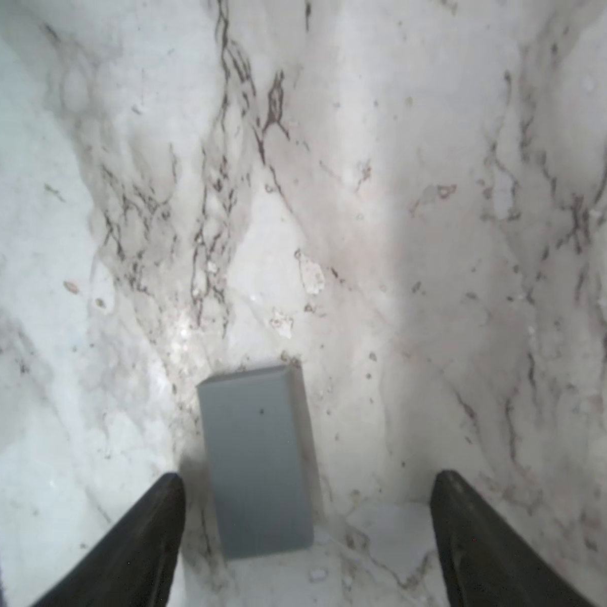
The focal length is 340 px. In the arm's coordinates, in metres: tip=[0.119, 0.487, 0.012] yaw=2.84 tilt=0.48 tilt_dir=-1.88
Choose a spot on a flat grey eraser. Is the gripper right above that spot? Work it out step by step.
Flat grey eraser: pixel (258, 462)
Going straight down, the gripper lands at: (300, 495)
Gap right in the picture ≈ -0.012 m
Gap up in the picture ≈ 0.011 m
Picture right, in the arm's axes = (cos(yaw), sin(yaw)) = (cos(2.84), sin(2.84)) = (-0.955, 0.297)
Picture up, in the arm's axes = (-sin(yaw), cos(yaw)) = (-0.297, -0.955)
Move = gap right * picture right + gap up * picture up = -0.012 * (-0.955, 0.297) + 0.011 * (-0.297, -0.955) = (0.008, -0.014) m
Target = tip + move = (0.119, 0.487) + (0.008, -0.014) = (0.127, 0.473) m
Length of the move = sqrt(0.008^2 + (-0.014)^2) = 0.016 m
Lined up (within 0.02 m)? 0.016 < 0.02, so yes
